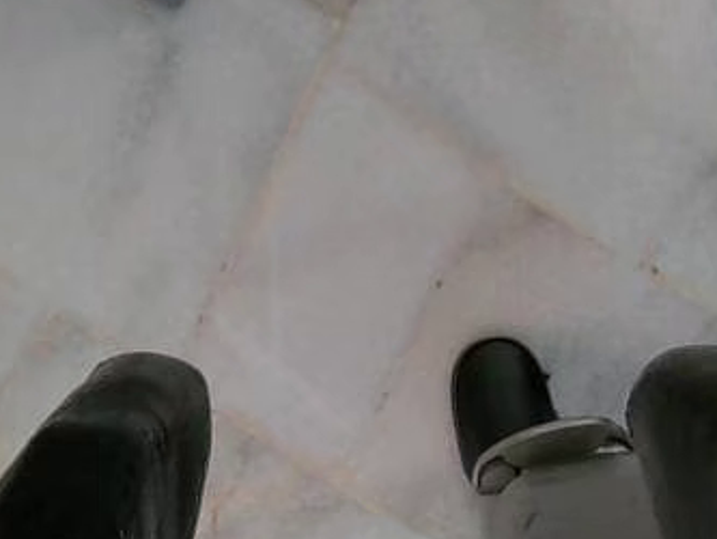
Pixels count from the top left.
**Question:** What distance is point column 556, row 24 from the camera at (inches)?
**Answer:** 24.6 in

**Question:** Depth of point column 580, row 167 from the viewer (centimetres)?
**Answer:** 62.2 cm

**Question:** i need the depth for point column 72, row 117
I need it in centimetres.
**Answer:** 65.7 cm

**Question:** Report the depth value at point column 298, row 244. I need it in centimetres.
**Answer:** 64.0 cm

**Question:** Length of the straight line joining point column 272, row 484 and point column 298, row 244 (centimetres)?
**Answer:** 17.7 cm

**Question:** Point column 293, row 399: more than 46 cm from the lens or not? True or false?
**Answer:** True

